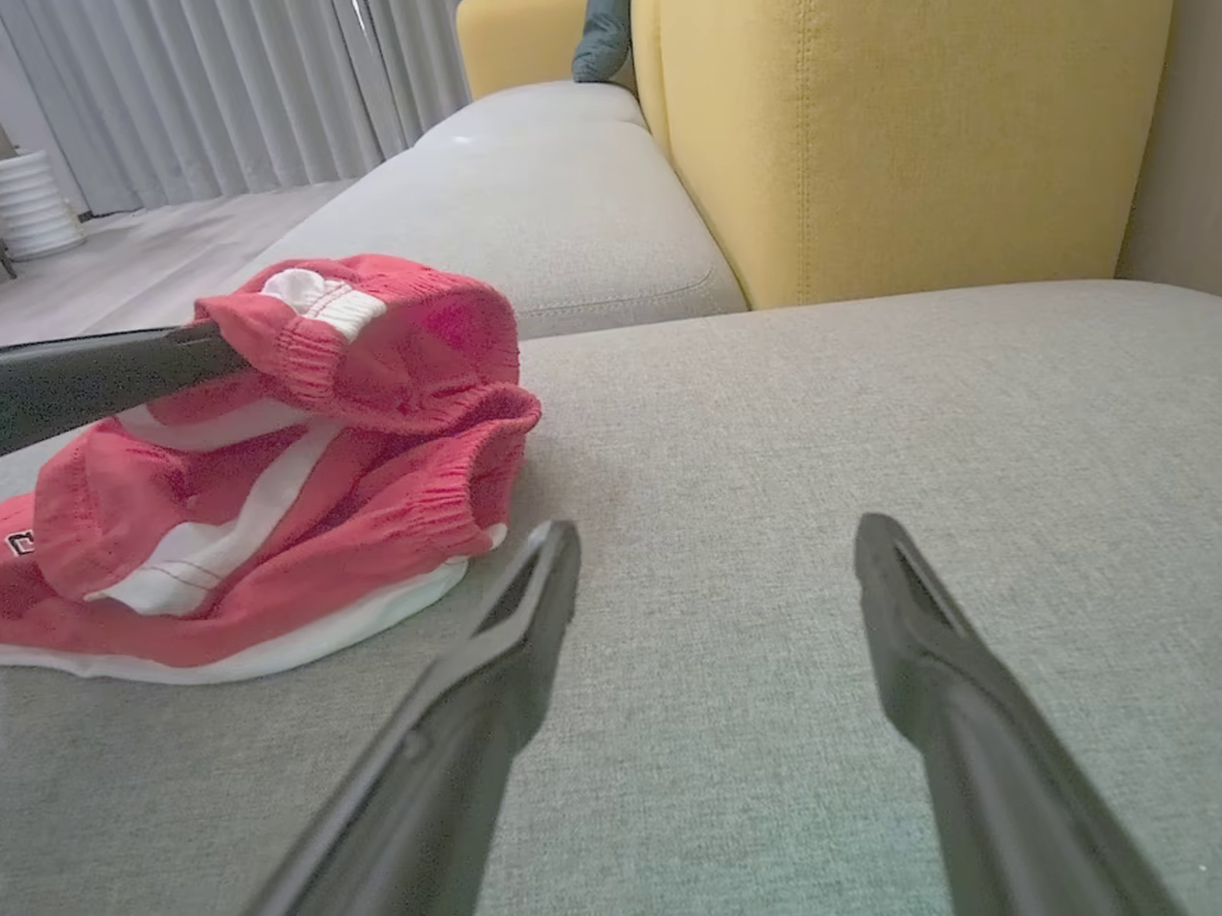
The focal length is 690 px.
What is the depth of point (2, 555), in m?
0.23
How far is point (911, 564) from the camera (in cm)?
9.4
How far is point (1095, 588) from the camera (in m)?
0.21
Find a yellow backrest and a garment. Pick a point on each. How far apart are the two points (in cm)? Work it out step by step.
Yellow backrest: at (902, 74), depth ≈ 48.3 cm
Garment: at (263, 514), depth ≈ 21.3 cm
Gap across the image ≈ 40.9 cm
Depth gap = 48.3 - 21.3 = 27.0 cm
Total distance = √(gap across the image² + depth gap²) = √(40.9² + 27.0²) = 49.0 cm
